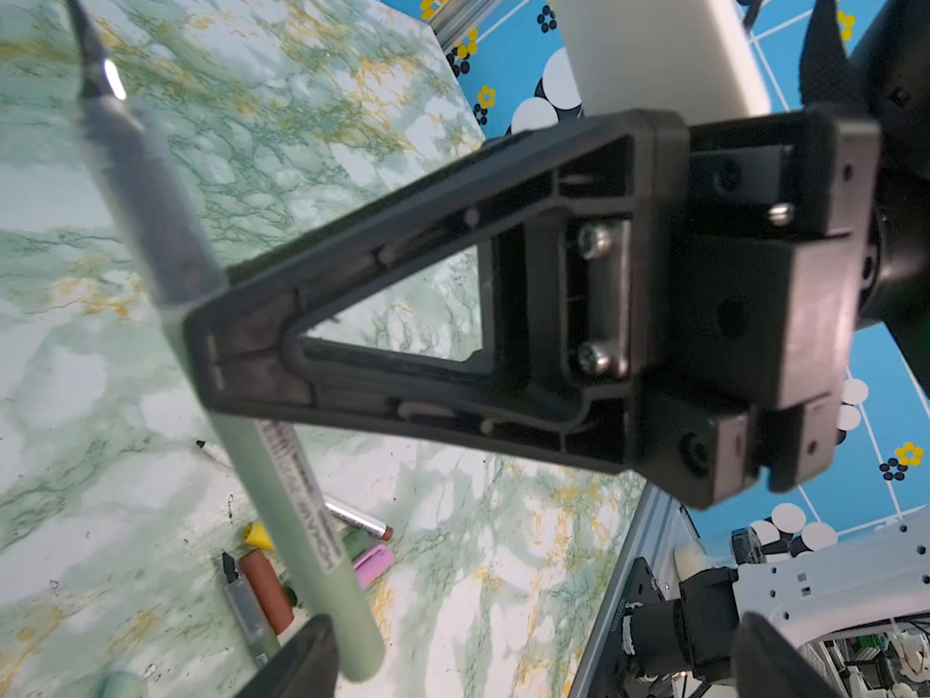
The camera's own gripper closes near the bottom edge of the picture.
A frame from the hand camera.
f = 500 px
Relative to where the jaws point in the wrist view, the pale green pen at pixel (125, 147) is 8.0 cm up.
Lining my fingers up with the pale green pen at pixel (125, 147) takes a sideways move of 5.7 cm left.
Looking down the gripper's axis, the fingertips are behind the pale green pen at pixel (125, 147) by 1.4 cm.
